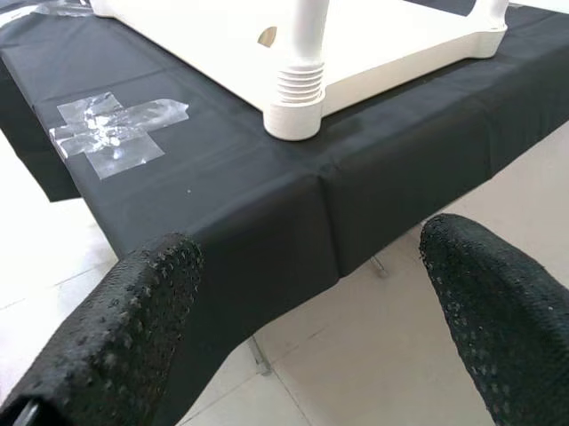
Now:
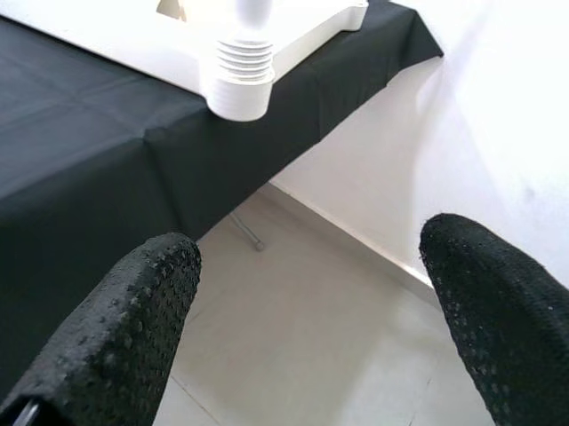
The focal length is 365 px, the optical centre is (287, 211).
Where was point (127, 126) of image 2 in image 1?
[303, 162]
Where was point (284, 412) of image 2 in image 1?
out of view
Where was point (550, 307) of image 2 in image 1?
on the gripper
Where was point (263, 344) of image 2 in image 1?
[379, 379]
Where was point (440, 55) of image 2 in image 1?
out of view
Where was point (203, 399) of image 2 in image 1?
[313, 421]
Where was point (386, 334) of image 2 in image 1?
hidden
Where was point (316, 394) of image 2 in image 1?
out of view
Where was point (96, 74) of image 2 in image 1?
hidden
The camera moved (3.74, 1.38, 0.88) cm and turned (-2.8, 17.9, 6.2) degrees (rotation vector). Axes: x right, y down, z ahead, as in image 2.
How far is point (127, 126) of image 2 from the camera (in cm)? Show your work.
Same point in image 1: (303, 162)
Lens distortion: small
Corrected for the turn = (303, 162) rotated by (2.8, -17.9, -6.2) degrees = (180, 146)
Disparity in x = 180 - 127 = 53 px
Pixels from centre = 180 - 287 = -107 px
Depth = (focal length * move right - pixels from centre * move ahead) / disparity = (365 * 3.74 - (-107) * 0.88) / 53 = (1365.1 - (-94.16)) / 53 = 1459.26 / 53 = 27.5 cm
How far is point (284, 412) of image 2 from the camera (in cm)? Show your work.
Same point in image 1: out of view, so can't triangulate
Depth ~ 79.3 cm
